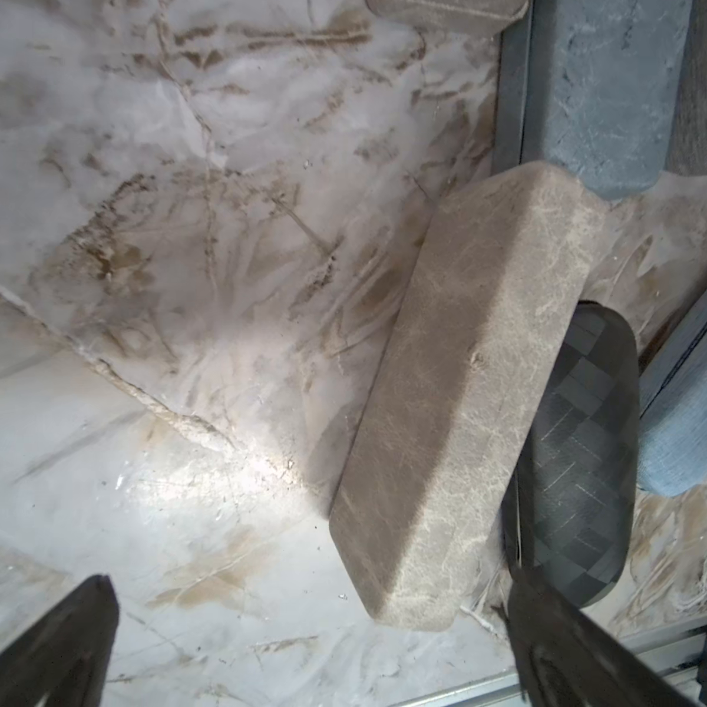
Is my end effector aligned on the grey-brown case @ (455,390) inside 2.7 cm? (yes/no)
no
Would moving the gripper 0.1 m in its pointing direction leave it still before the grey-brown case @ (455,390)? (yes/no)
no
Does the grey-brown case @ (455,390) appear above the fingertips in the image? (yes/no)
yes
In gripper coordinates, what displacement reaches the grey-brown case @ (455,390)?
4.9 cm to the right, 2.0 cm up, 5.5 cm forward
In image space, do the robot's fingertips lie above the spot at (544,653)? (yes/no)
yes
